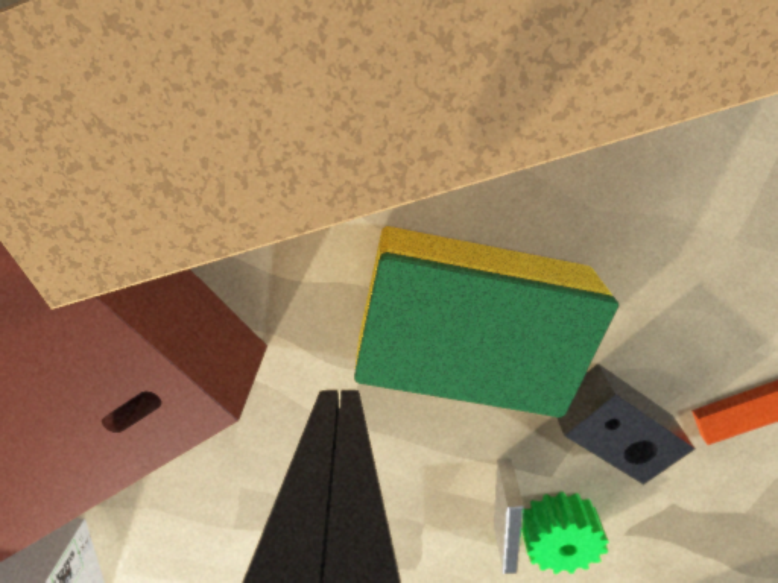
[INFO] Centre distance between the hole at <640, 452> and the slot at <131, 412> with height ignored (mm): 247 mm
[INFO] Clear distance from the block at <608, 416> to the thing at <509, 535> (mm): 45 mm
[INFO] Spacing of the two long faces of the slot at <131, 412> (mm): 10 mm
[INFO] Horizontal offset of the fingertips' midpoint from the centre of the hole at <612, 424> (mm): 156 mm
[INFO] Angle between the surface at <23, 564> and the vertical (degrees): 0 degrees
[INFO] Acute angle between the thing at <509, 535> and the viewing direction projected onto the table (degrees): 5 degrees
